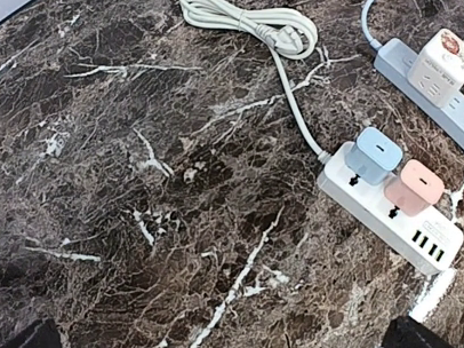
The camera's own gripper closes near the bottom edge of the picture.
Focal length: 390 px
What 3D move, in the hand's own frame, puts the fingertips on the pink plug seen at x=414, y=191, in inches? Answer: The hand-frame displacement from the fingertips to the pink plug seen at x=414, y=191 is 6.4 in right, 3.0 in down and 7.8 in forward.
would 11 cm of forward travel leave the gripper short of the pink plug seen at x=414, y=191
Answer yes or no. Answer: Yes
